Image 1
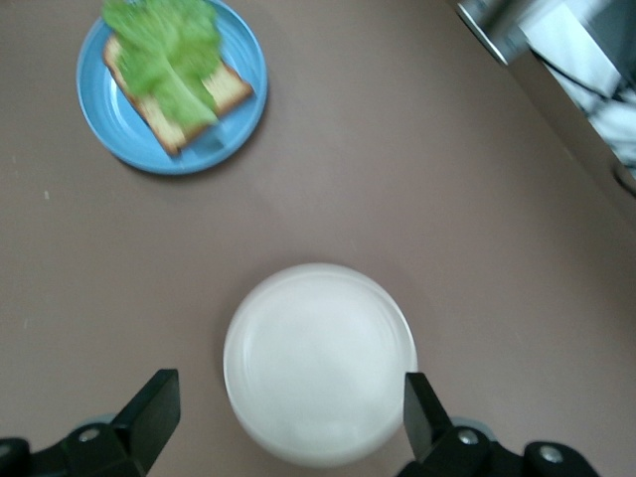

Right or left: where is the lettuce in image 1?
left
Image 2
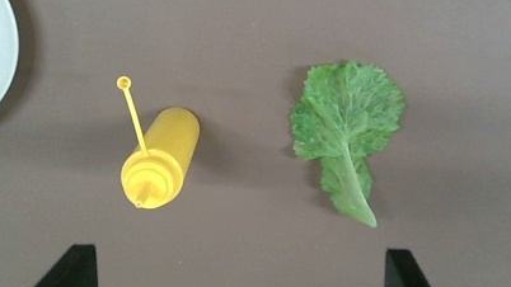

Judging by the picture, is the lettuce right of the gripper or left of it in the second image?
right
